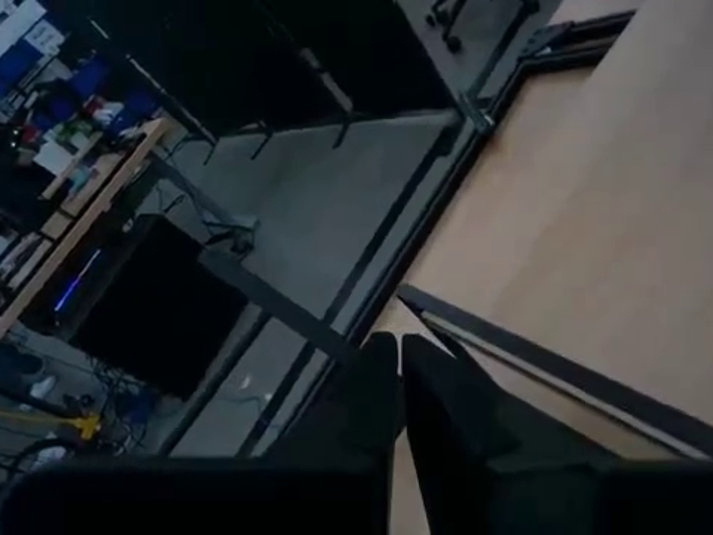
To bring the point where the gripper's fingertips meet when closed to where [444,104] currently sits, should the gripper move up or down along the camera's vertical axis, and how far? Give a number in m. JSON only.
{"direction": "up", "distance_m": 0.764}

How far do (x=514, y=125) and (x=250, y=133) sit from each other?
3.137 meters

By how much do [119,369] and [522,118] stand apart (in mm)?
1781

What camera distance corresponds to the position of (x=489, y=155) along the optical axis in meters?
0.632

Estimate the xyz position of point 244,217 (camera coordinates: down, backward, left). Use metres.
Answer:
(-0.302, -2.916, 0.682)

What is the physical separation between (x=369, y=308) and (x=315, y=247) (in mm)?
1694

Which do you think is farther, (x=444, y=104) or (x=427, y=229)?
(x=444, y=104)

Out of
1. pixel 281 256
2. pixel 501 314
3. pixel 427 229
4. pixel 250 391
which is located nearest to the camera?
pixel 501 314

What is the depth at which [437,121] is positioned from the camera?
230.1 cm

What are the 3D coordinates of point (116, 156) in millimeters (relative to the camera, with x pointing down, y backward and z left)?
(-509, -2193, 1105)

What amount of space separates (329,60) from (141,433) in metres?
1.940

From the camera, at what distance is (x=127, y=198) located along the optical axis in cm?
222.7

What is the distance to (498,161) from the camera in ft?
2.023

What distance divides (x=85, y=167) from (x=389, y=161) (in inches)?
55.61

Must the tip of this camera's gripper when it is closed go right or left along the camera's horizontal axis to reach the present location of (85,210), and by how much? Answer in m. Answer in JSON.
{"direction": "left", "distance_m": 1.166}

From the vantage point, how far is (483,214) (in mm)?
579

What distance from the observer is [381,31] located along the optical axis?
6.564 feet

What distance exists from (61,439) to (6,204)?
3.326ft

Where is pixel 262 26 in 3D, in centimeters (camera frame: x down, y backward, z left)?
(-118.0, -234.4, 46.2)

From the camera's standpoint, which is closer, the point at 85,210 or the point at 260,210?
the point at 85,210

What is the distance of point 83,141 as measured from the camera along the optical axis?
6.975 ft

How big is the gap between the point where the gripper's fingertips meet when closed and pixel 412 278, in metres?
0.483

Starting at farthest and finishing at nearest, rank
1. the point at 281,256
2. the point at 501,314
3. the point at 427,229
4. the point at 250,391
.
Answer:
the point at 281,256 > the point at 250,391 > the point at 427,229 > the point at 501,314

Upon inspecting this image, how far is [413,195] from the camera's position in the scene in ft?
6.737

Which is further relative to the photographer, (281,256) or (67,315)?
(281,256)

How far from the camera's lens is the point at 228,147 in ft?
12.630

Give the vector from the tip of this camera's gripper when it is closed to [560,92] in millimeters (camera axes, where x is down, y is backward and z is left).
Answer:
(-245, -512, -254)
